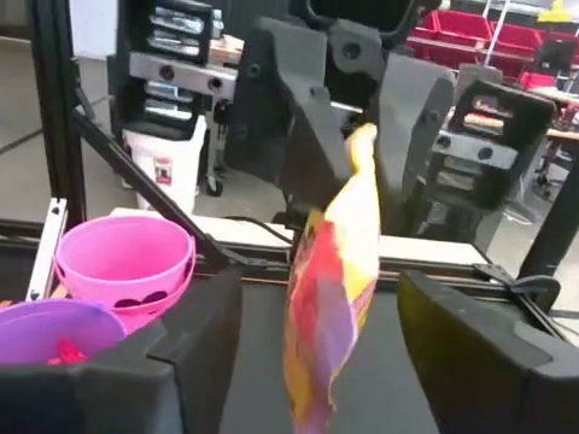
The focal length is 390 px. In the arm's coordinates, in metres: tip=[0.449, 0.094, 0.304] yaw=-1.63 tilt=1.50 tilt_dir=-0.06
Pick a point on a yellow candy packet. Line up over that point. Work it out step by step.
Yellow candy packet: pixel (335, 267)
Going straight down, the gripper lands at: (322, 285)
Gap right in the image ≈ -0.001 m
Gap up in the image ≈ -0.019 m, ignoring height (the point only appears above the landing spot because of the viewpoint)
Image right, in the arm's axes = (cos(yaw), sin(yaw)) = (cos(-1.63), sin(-1.63)) = (-0.059, -0.998)
Image up, in the arm's axes = (-sin(yaw), cos(yaw)) = (0.998, -0.059)
Move = gap right × image right + gap up × image up = -0.001 × (-0.059, -0.998) + (-0.019) × (0.998, -0.059) = (-0.019, 0.002) m
Target = tip + move = (0.449, 0.094) + (-0.019, 0.002) = (0.430, 0.096) m
Distance to move = √((-0.019)² + 0.002²) = 0.019 m
Lined up already (within 0.02 m)? 0.019 < 0.02, so yes
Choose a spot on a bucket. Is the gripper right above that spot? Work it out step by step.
Bucket: pixel (13, 336)
Going straight down, the gripper lands at: (322, 285)
Gap right in the image ≈ -0.233 m
Gap up in the image ≈ 0.175 m, ignoring height (the point only appears below the landing spot because of the viewpoint)
Image right, in the arm's axes = (cos(yaw), sin(yaw)) = (cos(-1.63), sin(-1.63)) = (-0.059, -0.998)
Image up, in the arm's axes = (-sin(yaw), cos(yaw)) = (0.998, -0.059)
Move = gap right × image right + gap up × image up = -0.233 × (-0.059, -0.998) + 0.175 × (0.998, -0.059) = (0.188, 0.222) m
Target = tip + move = (0.449, 0.094) + (0.188, 0.222) = (0.637, 0.316) m
Distance to move = √(0.188² + 0.222²) = 0.291 m
Lined up (within 0.02 m)? 0.291 ≥ 0.02, so no
